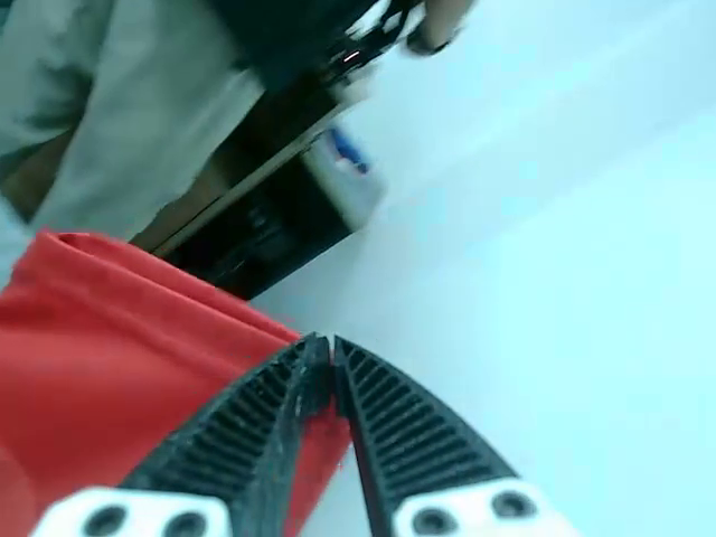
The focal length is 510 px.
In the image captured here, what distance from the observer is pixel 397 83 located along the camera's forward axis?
143.9 centimetres

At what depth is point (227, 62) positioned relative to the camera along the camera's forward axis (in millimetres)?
727

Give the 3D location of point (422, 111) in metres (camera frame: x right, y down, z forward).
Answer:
(0.192, -0.408, 1.383)

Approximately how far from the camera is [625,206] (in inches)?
37.76

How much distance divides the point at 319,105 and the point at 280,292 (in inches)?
23.53

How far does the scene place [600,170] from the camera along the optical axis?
3.447 feet

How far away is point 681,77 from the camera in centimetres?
105.6

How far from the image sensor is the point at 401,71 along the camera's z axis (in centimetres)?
144.2

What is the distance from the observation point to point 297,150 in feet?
3.537

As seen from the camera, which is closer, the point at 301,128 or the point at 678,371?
the point at 678,371

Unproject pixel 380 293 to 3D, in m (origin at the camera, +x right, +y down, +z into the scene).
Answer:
(0.070, 0.077, 1.209)

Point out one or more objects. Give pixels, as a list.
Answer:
- red shirt (112, 359)

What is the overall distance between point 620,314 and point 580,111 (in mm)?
551

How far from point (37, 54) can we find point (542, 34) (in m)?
1.106

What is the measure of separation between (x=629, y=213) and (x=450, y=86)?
0.615 meters

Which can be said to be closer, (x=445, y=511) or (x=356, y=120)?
(x=445, y=511)

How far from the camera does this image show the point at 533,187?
1123mm

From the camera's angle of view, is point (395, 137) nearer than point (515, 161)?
No
